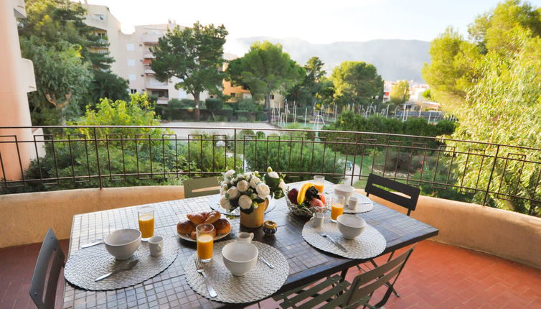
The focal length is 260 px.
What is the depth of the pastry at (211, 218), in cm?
145.9
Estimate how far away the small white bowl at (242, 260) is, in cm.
117.6
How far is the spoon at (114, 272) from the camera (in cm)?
115.3
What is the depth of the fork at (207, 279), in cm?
110.5
